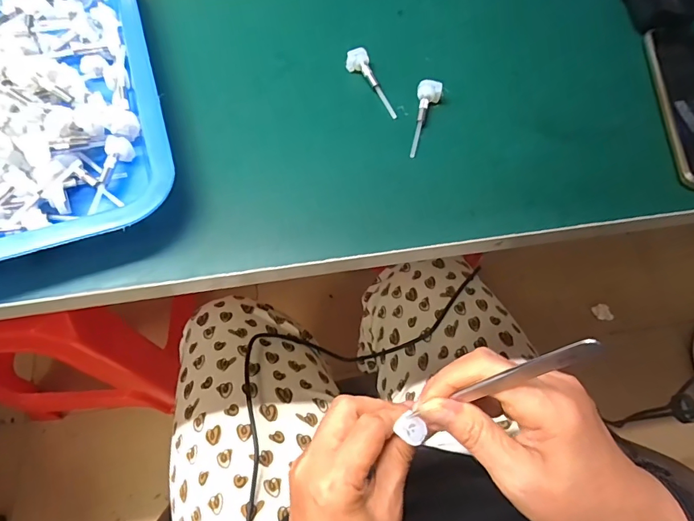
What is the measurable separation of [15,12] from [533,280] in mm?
1017

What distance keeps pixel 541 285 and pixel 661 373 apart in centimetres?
30.0

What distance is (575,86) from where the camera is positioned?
0.349 m

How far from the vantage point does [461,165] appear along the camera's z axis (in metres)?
0.319

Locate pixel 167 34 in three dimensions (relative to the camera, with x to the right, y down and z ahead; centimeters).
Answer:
(-15.2, -19.2, 36.2)

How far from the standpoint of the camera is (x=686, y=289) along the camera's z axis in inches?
39.06

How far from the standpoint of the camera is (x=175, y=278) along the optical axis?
26.5cm

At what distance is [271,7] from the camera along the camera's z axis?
0.384m

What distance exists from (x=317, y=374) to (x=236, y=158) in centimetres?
29.6

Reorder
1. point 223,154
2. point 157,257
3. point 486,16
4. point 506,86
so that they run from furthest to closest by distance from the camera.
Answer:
point 486,16
point 506,86
point 223,154
point 157,257

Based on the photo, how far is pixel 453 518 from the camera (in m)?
0.301

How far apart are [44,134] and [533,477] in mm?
349

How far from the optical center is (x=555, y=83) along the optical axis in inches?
13.85

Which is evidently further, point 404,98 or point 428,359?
point 428,359

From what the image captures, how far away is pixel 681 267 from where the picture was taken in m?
0.998

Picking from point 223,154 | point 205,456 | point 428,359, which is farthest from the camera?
point 428,359

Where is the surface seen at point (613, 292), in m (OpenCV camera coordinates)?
(0.628, 0.075, 1.006)

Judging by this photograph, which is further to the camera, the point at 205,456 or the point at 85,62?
the point at 205,456

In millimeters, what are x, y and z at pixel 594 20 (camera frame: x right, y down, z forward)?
(221, -214, 381)

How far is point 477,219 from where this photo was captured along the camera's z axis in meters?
0.301

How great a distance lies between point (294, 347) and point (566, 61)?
1.345 feet

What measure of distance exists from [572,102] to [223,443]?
17.46 inches

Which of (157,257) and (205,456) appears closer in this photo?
(157,257)
